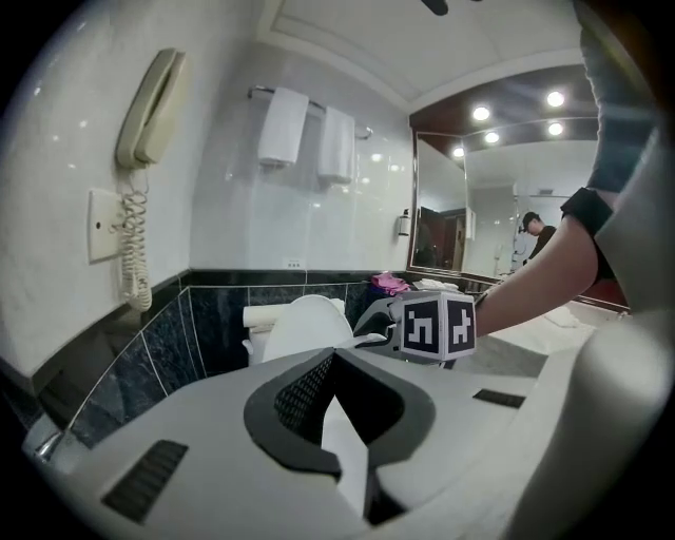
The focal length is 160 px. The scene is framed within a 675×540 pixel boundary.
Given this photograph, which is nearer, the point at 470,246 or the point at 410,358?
the point at 410,358

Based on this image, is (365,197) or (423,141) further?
(423,141)

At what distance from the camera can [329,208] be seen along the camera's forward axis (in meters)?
0.69

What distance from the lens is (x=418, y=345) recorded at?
0.14 meters

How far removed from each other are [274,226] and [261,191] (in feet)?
0.47

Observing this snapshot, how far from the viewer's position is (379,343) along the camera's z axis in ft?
0.78

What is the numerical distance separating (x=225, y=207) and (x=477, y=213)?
143.9cm

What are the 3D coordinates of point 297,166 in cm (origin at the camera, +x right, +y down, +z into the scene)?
(-16.0, -42.7, 58.6)

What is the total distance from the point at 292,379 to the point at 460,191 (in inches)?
53.38

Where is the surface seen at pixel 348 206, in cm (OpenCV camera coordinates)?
(5.8, -30.2, 74.0)

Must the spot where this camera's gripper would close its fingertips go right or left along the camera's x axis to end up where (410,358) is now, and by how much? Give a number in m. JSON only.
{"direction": "right", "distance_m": 0.075}

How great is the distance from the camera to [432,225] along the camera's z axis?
979mm

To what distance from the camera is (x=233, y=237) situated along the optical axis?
0.52 meters

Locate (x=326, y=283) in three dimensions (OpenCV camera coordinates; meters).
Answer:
(-0.048, 0.070, 0.750)

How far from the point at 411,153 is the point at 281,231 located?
3.492 ft

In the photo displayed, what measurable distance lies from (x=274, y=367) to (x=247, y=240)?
58.0cm

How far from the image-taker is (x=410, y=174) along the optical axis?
94.2 centimetres

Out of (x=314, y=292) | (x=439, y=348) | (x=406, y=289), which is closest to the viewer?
(x=439, y=348)

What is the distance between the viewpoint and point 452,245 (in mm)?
949

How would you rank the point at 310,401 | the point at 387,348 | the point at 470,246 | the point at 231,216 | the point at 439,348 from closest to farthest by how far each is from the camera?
the point at 310,401
the point at 439,348
the point at 387,348
the point at 231,216
the point at 470,246

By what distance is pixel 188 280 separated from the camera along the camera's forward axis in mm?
452

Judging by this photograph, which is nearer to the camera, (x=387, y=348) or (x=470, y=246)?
(x=387, y=348)

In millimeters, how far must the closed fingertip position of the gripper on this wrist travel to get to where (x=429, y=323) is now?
88

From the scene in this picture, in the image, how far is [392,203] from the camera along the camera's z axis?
2.910 ft

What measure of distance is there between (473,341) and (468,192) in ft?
4.08

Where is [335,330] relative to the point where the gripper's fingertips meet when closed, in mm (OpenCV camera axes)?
(-10, 175, 450)

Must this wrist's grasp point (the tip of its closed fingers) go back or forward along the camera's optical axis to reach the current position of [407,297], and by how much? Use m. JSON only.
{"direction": "forward", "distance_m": 0.068}
